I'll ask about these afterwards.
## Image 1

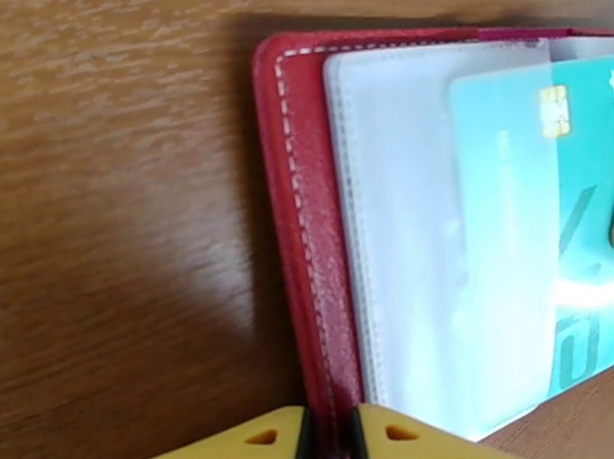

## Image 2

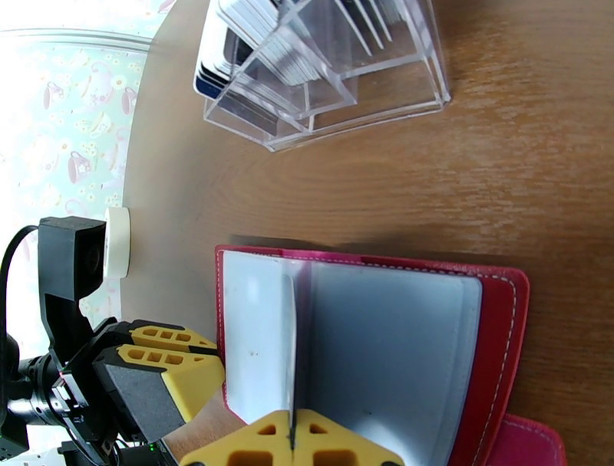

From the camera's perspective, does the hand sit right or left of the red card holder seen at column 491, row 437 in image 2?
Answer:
left
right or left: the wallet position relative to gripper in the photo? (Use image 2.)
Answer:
right
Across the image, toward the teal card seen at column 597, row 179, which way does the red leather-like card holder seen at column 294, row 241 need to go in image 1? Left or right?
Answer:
right
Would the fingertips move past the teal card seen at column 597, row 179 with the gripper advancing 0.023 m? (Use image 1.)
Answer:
no
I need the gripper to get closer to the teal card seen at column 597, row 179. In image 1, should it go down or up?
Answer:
up
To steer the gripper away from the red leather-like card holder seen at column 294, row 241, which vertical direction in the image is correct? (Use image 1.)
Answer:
down
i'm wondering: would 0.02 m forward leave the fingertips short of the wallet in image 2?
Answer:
no
